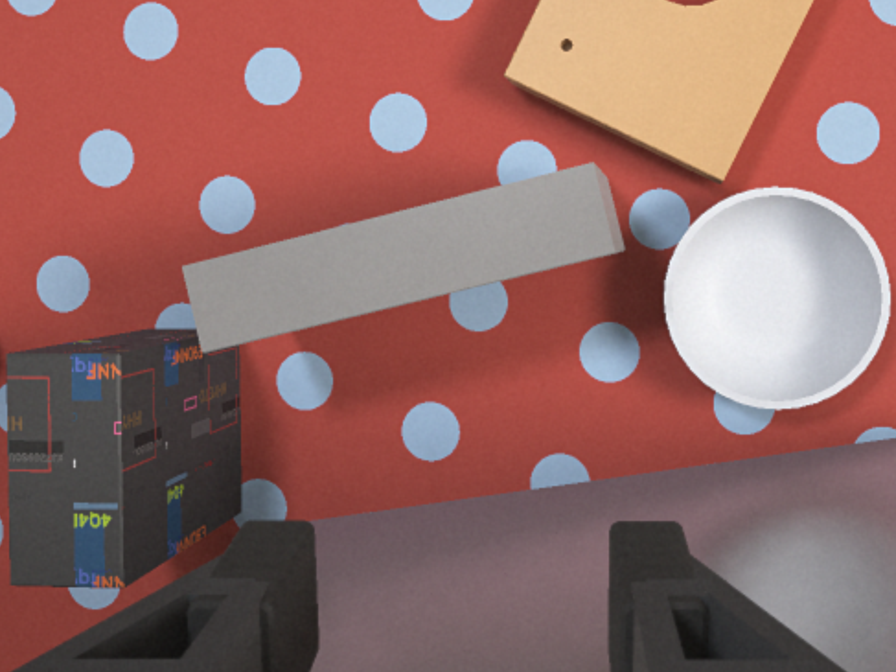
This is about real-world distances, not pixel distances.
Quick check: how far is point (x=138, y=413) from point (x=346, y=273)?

about 8.7 cm

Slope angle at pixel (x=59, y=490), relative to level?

about 0°

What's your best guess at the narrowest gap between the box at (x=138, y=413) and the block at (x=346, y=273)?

about 2.1 cm

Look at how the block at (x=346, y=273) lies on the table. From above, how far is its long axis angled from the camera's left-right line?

about 14°

